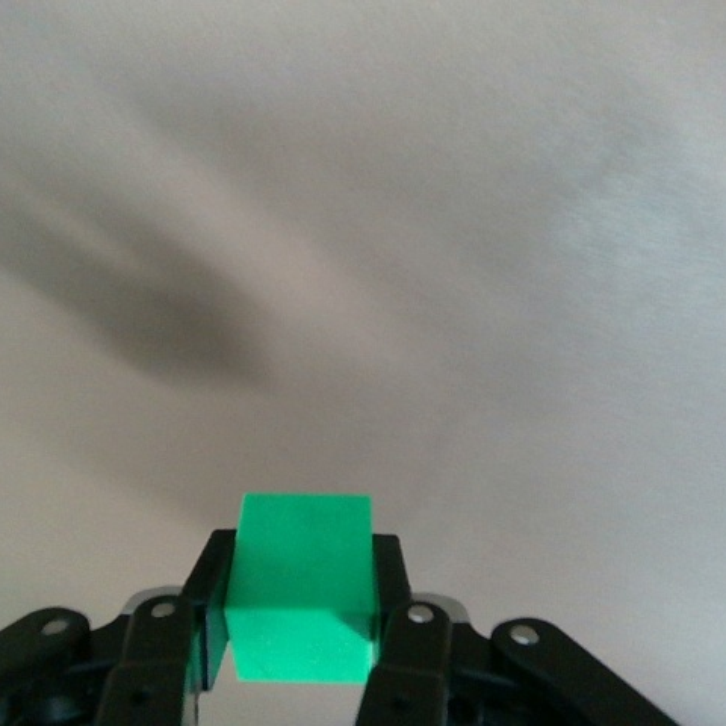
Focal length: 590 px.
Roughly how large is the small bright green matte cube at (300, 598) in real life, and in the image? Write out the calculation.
True size ≈ 4.3 cm
Opposite edges: (299, 681), (303, 495)
Size in pixels = sqrt((303 - 299)^2 + (681 - 495)^2) = 186 px
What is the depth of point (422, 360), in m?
0.204
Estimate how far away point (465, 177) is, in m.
0.168
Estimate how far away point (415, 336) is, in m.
0.198
